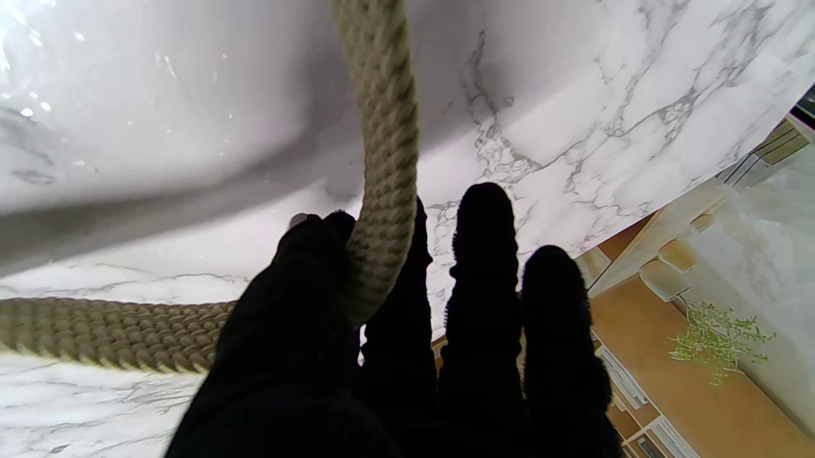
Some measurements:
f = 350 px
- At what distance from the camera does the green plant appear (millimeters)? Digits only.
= 597
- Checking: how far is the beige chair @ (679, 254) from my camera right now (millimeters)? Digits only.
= 687
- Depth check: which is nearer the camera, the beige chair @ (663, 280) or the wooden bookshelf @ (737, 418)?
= wooden bookshelf
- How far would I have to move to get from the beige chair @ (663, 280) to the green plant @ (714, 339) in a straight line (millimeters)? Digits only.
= 125
